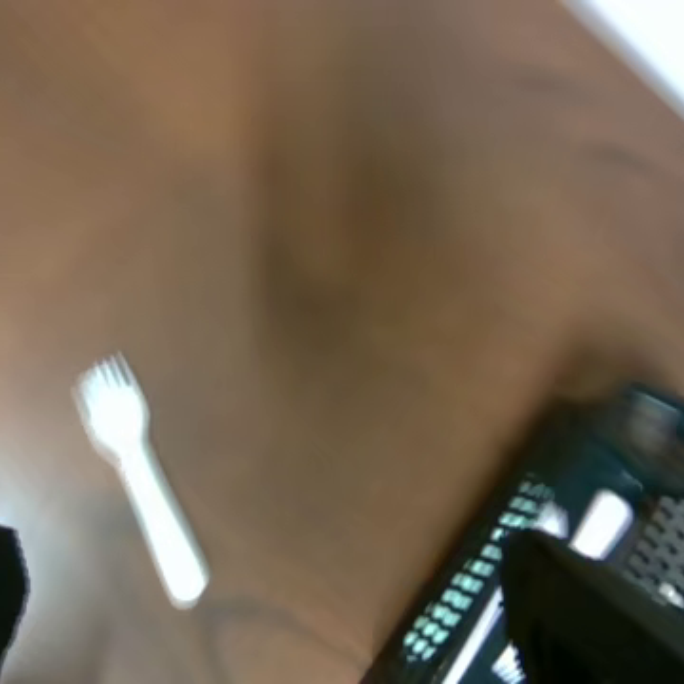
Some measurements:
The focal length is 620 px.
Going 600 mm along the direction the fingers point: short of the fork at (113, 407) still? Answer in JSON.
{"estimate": false}

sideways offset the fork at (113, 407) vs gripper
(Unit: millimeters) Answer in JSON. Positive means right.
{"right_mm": -92}

